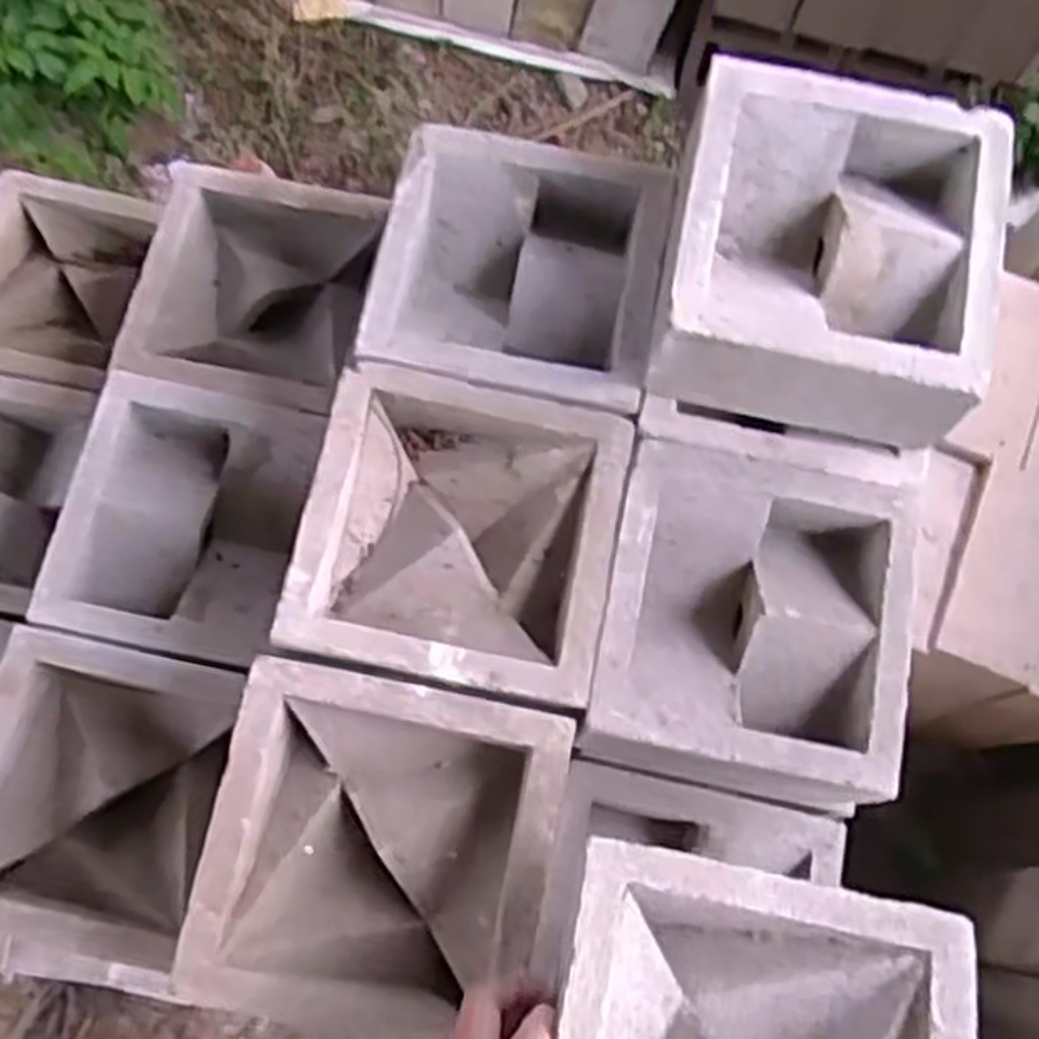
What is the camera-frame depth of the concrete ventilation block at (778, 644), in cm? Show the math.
Opposite edges: (796, 467), (732, 791)
Physical size across the line of sight ≈ 22.2 cm
Apparent size = √((796 − 732)² + (791 − 467)²) = 330 px
Focal length ≈ 1090 px
Depth = focal length × physical size / apparent size = 1090 × 22.2 / 330 = 73.3 cm
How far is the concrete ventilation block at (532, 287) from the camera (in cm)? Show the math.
Opposite edges: (383, 237), (656, 294)
Physical size across the line of sight ≈ 20.4 cm
Apparent size = √((656 − 383)² + (294 − 237)²) = 279 px
Depth = focal length × physical size / apparent size = 1090 × 20.4 / 279 = 79.7 cm
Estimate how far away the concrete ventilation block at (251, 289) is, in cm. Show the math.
Opposite edges: (143, 262), (360, 308)
Physical size across the line of sight ≈ 18.3 cm
Apparent size = √((360 − 143)² + (308 − 262)²) = 222 px
Depth = focal length × physical size / apparent size = 1090 × 18.3 / 222 = 89.9 cm
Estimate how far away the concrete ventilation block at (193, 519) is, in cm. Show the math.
Opposite edges: (210, 391), (141, 648)
Physical size across the line of sight ≈ 20.5 cm
Apparent size = √((210 − 141)² + (648 − 391)²) = 266 px
Depth = focal length × physical size / apparent size = 1090 × 20.5 / 266 = 84.0 cm
